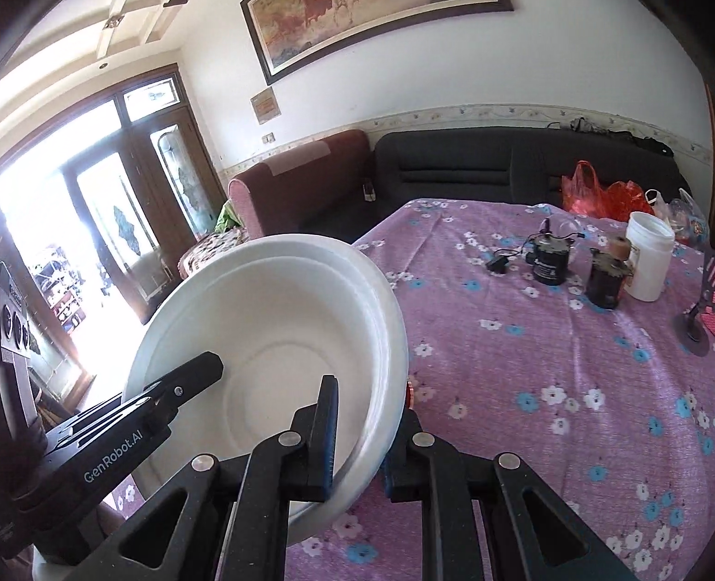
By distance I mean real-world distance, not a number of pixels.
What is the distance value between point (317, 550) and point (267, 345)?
0.577 feet

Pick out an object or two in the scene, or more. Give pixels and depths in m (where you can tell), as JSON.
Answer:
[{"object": "white jar", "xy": [650, 262]}, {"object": "table", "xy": [562, 384], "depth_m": 0.216}, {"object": "phone stand", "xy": [705, 306]}]

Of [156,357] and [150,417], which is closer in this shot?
[150,417]

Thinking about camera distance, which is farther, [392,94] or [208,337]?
[392,94]

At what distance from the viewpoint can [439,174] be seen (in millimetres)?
1381

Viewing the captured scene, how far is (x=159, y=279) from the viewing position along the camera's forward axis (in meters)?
2.562

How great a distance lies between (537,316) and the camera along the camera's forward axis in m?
0.298

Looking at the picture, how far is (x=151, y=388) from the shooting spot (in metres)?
0.105

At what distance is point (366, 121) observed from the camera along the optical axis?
5.568ft

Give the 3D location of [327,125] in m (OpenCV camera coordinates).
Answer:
(-0.217, -1.250, 1.872)

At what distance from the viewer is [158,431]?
8.4 centimetres

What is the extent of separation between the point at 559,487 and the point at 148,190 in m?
3.393

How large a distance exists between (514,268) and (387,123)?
1629 millimetres

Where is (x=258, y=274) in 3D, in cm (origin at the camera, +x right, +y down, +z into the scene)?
(-5.5, -0.9, 15.1)

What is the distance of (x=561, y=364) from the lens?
0.235 metres

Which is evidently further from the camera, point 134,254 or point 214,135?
point 214,135

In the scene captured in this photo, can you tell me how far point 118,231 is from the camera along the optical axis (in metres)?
2.092

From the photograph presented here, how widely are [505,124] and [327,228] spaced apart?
1.159 meters
